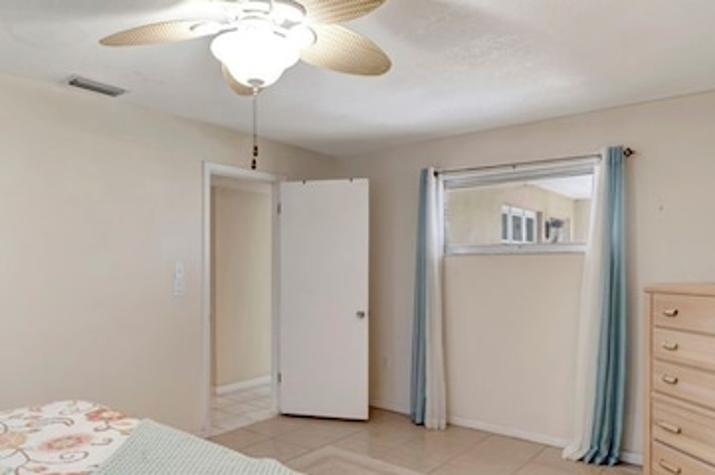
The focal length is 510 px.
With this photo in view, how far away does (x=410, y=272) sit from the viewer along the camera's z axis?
175 inches

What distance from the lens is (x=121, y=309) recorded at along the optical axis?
3146 millimetres

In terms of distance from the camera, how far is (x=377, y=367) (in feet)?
15.1

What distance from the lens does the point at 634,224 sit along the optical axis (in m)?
3.47

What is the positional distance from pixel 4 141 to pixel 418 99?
2377 millimetres

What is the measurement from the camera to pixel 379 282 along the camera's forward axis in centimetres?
463

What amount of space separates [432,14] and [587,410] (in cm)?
271

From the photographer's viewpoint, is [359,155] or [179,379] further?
[359,155]

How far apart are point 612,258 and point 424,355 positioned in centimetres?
154

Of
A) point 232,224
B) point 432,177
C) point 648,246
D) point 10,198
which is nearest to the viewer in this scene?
point 10,198

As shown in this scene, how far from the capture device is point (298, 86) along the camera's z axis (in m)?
2.97

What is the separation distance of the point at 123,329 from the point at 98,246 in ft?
1.83

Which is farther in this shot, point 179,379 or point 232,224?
point 232,224

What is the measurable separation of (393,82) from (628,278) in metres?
1.98

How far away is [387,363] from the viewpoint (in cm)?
455

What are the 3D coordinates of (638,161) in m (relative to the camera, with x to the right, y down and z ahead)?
(1.77, -0.47, 3.45)

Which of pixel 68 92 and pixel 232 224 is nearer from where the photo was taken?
pixel 68 92

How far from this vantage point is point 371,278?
466cm

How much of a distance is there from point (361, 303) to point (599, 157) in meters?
2.02

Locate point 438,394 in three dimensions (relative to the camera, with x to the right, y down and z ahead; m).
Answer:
(0.62, 1.25, 4.04)

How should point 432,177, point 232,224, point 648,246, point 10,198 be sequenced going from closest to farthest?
point 10,198 → point 648,246 → point 432,177 → point 232,224

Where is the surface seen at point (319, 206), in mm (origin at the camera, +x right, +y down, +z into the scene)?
(-343, -250, 4355)

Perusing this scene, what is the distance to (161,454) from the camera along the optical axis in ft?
4.54
